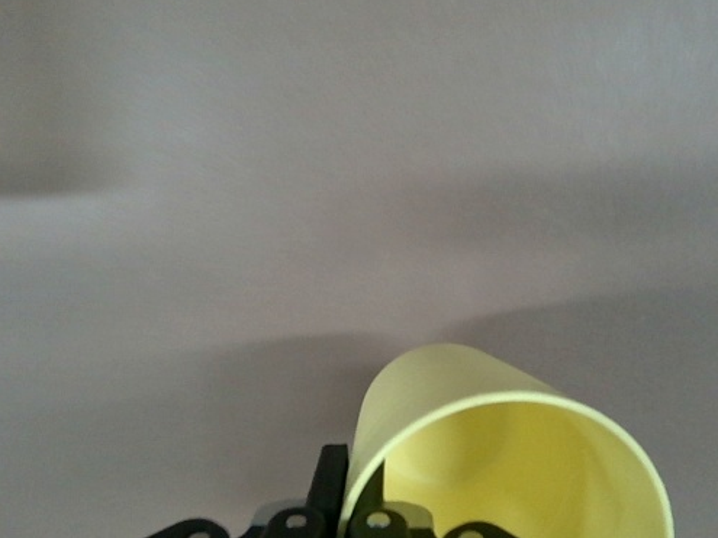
Which one is deeper in the image, the cup at <512, 486> or point <276, 195>?
(A) point <276, 195> (B) the cup at <512, 486>
Answer: (A) point <276, 195>
Checking: how far is point <682, 282> from the cup at <512, 486>?
(A) 0.122 m (B) 0.065 m
Answer: (A) 0.122 m
Check which of point <524, 26> and point <95, 496> is farther from the camera.
(A) point <95, 496> (B) point <524, 26>
Answer: (A) point <95, 496>
please estimate depth for point <682, 282>
(A) 0.519 m (B) 0.241 m (C) 1.118 m
Answer: (B) 0.241 m
Camera-to-point <325, 190> range?
(A) 0.236 m (B) 0.111 m
Answer: (A) 0.236 m
